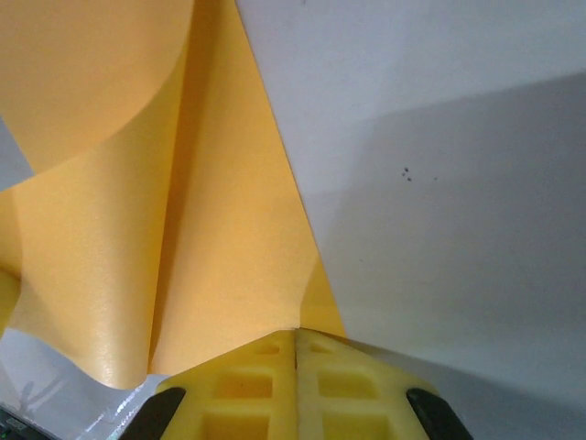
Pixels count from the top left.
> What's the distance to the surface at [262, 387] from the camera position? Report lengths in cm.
7 centimeters
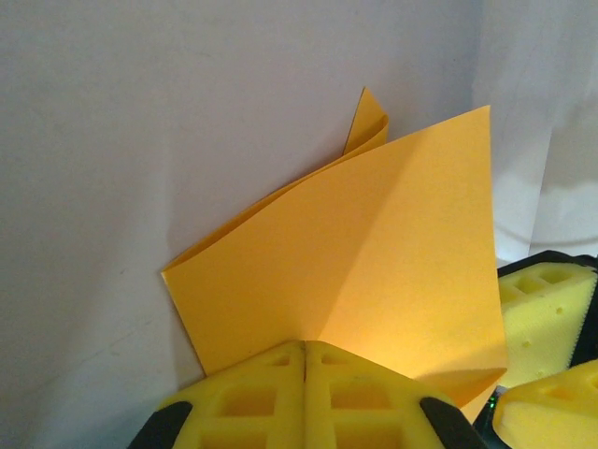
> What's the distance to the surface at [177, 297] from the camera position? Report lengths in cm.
6 centimeters
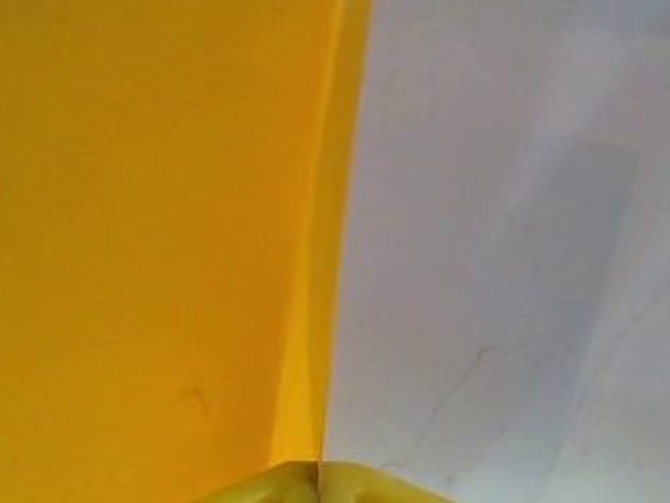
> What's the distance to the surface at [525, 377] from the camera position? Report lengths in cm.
30 centimeters
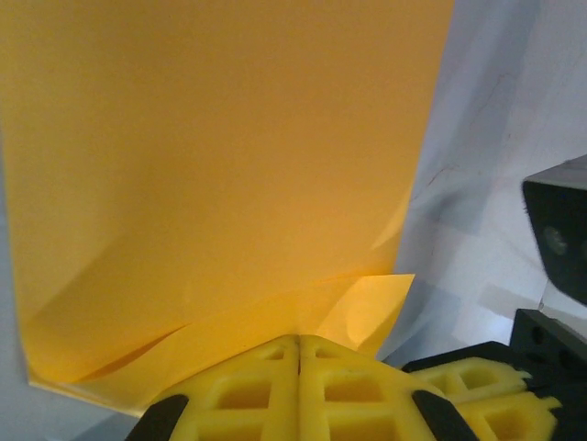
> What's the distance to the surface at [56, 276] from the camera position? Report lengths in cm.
5 centimeters
